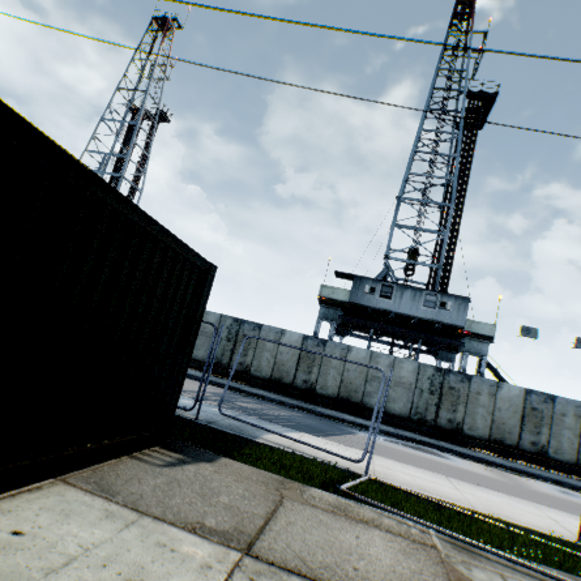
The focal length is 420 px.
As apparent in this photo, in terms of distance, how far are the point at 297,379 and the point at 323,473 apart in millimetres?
15060

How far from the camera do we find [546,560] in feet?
19.7

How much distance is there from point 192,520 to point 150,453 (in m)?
2.06

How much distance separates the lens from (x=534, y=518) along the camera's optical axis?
28.1ft

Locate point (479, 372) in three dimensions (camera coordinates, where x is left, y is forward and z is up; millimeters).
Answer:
(-11596, 26220, -5126)

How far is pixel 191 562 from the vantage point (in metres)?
3.38

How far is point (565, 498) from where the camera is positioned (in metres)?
14.0

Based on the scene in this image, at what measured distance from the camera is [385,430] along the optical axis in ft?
60.2

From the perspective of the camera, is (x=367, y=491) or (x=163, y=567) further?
(x=367, y=491)

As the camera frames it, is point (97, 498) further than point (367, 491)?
No

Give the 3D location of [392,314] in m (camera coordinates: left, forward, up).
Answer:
(-6.20, 25.91, -1.51)

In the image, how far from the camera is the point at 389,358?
858 inches

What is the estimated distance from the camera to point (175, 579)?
10.1 feet

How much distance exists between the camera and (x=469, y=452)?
18.4 metres

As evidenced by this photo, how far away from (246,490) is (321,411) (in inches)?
545

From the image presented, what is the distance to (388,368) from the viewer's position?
2171cm

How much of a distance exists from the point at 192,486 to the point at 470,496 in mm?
6671

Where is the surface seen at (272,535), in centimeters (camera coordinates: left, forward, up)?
(20, 431, -254)

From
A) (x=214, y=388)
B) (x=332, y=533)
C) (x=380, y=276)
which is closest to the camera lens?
(x=332, y=533)

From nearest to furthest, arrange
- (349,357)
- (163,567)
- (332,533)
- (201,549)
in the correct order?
(163,567)
(201,549)
(332,533)
(349,357)

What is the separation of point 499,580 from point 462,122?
33569 millimetres

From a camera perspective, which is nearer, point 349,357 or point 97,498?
point 97,498

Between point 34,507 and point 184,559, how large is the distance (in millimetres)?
1393
